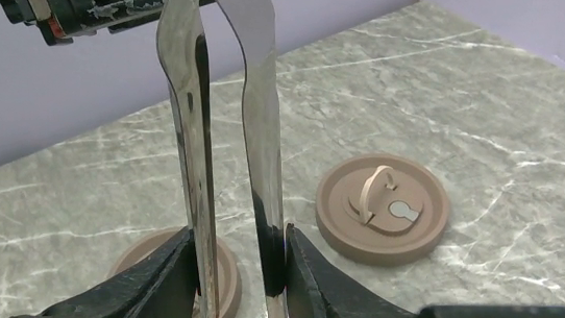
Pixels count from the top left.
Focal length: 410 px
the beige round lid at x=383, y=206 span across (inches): 4.5
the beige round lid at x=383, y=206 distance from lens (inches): 14.2
